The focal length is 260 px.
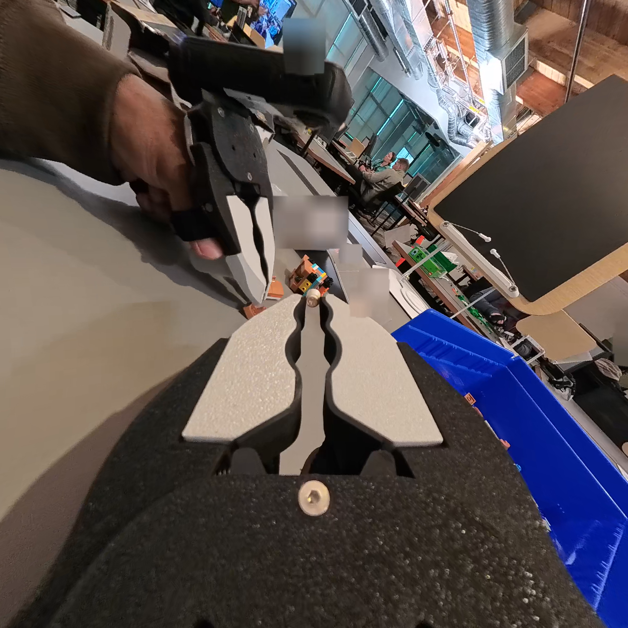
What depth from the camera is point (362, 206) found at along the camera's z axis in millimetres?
4050

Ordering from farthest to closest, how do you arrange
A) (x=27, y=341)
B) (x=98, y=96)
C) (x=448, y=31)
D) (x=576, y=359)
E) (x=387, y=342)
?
1. (x=448, y=31)
2. (x=576, y=359)
3. (x=98, y=96)
4. (x=27, y=341)
5. (x=387, y=342)

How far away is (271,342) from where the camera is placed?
9.4 cm

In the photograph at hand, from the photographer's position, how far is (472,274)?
3509 millimetres

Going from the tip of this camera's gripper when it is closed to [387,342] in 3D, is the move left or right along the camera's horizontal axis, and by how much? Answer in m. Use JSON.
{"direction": "right", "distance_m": 0.027}

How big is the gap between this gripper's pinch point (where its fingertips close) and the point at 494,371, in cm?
40.5

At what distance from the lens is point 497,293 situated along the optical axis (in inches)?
82.32

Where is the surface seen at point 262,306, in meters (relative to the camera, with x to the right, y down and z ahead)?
(-0.051, -0.007, 0.264)

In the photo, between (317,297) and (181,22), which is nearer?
(317,297)

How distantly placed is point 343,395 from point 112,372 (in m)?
0.142

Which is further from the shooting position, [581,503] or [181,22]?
[181,22]

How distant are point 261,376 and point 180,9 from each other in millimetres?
4443

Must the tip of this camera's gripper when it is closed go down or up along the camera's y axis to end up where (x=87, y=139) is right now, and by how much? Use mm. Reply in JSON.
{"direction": "up", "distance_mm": 107}

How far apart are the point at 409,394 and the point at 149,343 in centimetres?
16.4

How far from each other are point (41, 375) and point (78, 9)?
6.322ft

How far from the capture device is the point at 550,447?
353 mm

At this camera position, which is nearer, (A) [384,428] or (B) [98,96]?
(A) [384,428]

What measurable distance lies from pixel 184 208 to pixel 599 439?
237.1 centimetres

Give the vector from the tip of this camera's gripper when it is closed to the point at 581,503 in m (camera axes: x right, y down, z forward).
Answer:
(0.327, 0.240, 0.177)

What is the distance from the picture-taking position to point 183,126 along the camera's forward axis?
16.9 centimetres

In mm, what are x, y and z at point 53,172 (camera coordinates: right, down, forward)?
(-208, -113, 210)

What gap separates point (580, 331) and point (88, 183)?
209.6 centimetres

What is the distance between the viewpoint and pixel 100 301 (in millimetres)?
169

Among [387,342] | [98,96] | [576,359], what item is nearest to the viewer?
[387,342]

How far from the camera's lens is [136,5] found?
1328mm

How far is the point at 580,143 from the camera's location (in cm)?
51.7

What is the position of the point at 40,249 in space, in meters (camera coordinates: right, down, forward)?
(-0.172, -0.041, 0.166)
